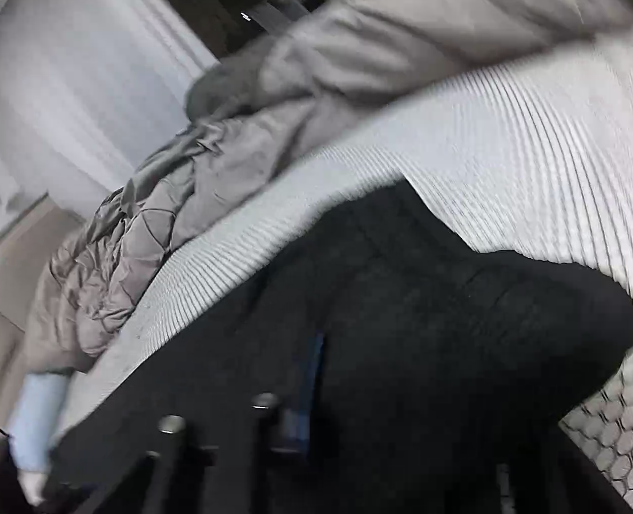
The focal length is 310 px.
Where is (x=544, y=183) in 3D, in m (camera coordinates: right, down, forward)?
(0.136, -0.046, 0.146)

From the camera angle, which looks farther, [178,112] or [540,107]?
[178,112]

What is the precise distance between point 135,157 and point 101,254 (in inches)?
56.29

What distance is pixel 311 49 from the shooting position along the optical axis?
1.517 ft

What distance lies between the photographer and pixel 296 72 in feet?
1.68

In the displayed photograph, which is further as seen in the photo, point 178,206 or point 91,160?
point 91,160

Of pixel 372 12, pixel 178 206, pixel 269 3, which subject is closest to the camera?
pixel 372 12

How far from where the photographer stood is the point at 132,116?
1742 mm

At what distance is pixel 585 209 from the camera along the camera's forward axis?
0.12 metres

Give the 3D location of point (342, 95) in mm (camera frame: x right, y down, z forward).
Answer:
(41, -295, 510)

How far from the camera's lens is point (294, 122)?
550 millimetres

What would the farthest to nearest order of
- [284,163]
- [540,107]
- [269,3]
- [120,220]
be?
[269,3] > [120,220] > [284,163] > [540,107]

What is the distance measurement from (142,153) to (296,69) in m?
1.90

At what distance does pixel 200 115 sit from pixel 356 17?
0.51 meters

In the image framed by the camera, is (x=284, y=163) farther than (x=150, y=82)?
No

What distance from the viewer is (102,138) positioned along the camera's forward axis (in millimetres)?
1748

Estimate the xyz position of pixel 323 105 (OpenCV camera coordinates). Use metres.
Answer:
(0.008, -0.282, 0.528)

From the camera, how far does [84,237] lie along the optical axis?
88.3cm

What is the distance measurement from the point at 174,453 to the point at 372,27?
53.6 cm

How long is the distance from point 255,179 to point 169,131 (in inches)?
68.98

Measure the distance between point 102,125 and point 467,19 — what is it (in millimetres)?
2334

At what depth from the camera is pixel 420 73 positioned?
41.9 centimetres

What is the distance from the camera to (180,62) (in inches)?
59.96
